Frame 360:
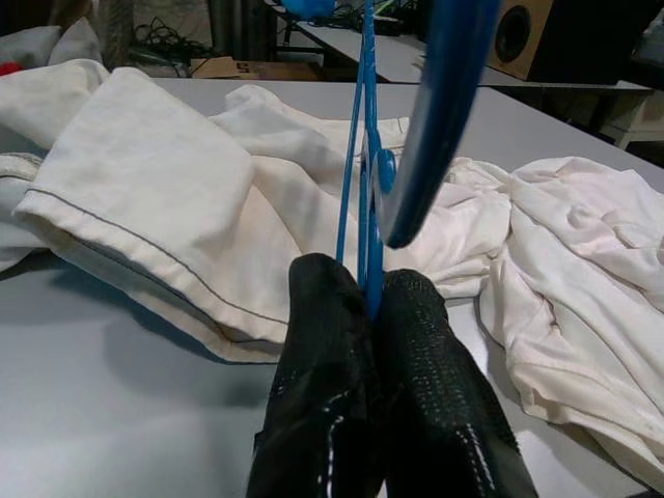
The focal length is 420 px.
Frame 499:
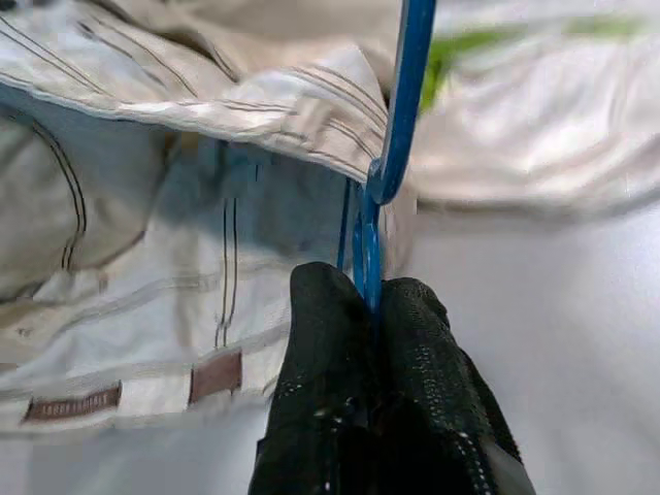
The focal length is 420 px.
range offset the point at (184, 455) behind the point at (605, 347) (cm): 4.8
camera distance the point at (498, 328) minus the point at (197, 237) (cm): -10.9
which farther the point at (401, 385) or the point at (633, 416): point at (633, 416)
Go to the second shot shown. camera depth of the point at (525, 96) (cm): 22.0
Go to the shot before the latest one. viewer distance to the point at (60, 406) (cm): 19.9
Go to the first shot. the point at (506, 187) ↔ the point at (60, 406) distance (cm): 35.8
